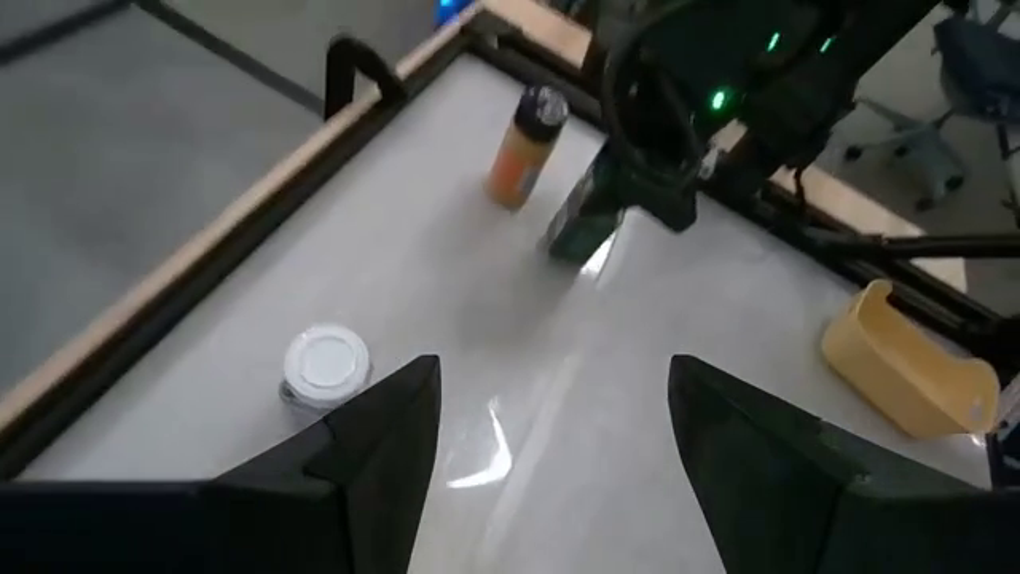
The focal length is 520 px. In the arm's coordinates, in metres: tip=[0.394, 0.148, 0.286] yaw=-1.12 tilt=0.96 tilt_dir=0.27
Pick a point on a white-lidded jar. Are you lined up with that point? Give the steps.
White-lidded jar: at (327, 367)
Where the gripper would land, going straight down: (418, 554)
Offset right in the picture ≈ -0.069 m
Offset up in the picture ≈ 0.077 m
Picture right, in the arm's axes = (cos(yaw), sin(yaw)) = (cos(-1.12), sin(-1.12)) = (0.436, -0.900)
Picture up, in the arm's axes = (-sin(yaw), cos(yaw)) = (0.900, 0.436)
Move = offset right * picture right + offset up * picture up = -0.069 * (0.436, -0.900) + 0.077 * (0.900, 0.436) = (0.039, 0.096) m
Goal = tip + move = (0.394, 0.148) + (0.039, 0.096) = (0.433, 0.244) m
Length of the move = sqrt(0.039^2 + 0.096^2) = 0.104 m
Lined up (within 0.02 m)? 0.104 >= 0.02, so no
